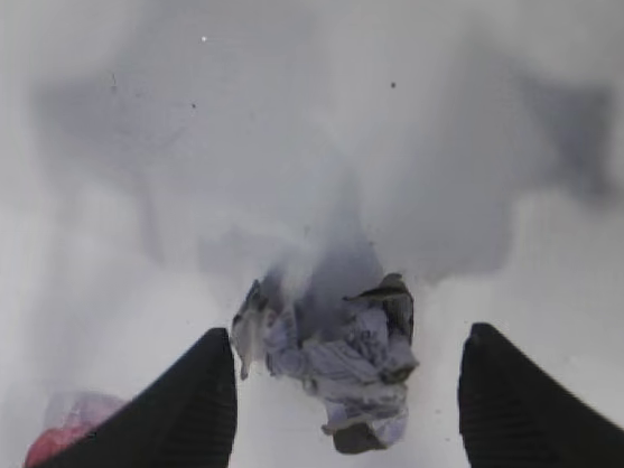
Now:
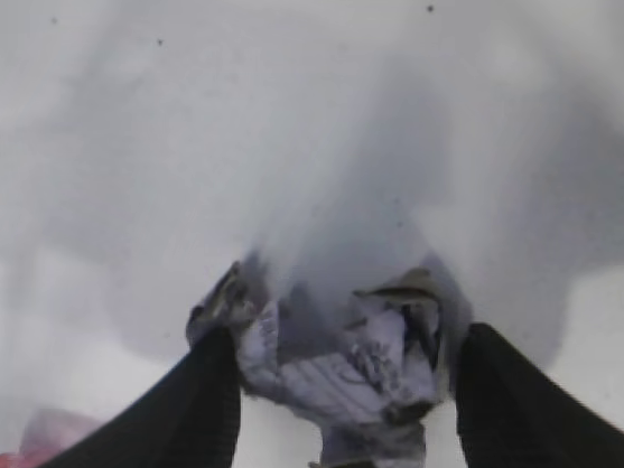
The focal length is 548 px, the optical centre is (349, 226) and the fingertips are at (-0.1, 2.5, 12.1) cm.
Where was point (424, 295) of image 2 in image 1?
[399, 291]
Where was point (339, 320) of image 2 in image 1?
[336, 318]
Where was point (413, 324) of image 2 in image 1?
[392, 317]
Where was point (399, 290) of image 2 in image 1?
[380, 290]
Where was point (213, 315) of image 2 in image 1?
[246, 319]
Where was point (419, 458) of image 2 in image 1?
[404, 416]
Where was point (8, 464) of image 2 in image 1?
[54, 438]
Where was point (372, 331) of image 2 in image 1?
[362, 324]
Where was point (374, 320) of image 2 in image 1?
[363, 316]
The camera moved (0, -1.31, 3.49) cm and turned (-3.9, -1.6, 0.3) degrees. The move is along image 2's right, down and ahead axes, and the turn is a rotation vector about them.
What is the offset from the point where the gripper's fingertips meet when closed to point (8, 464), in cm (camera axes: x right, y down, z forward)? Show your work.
Match in image 1: (54, 438)
Lens distortion: small
With the camera's turn undone = (54, 438) rotated by (3.9, 1.6, -0.3) degrees = (81, 395)
Disparity in x = 81 - 8 = 73 px
Pixels from centre = 81 - 349 = -268 px
Depth = (focal length * move right - pixels from centre * move ahead) / disparity = (548 * 0 - (-268) * 3.49) / 73 = (0 - (-935.32)) / 73 = 935.32 / 73 = 12.8 cm
Right of the camera = (x - centre x) * depth / focal length = (8 - 349) * 12.8 / 548 = -8.0 cm
Down from the camera = (y - centre y) * depth / focal length = (464 - 226) * 12.8 / 548 = 5.6 cm
From the fingertips = (right, down, depth) - fingertips = (-8.0, 5.6, 12.8) - (-0.1, 2.5, 12.1) = (-7.9, 3.1, 0.7) cm
Between the fingers? no
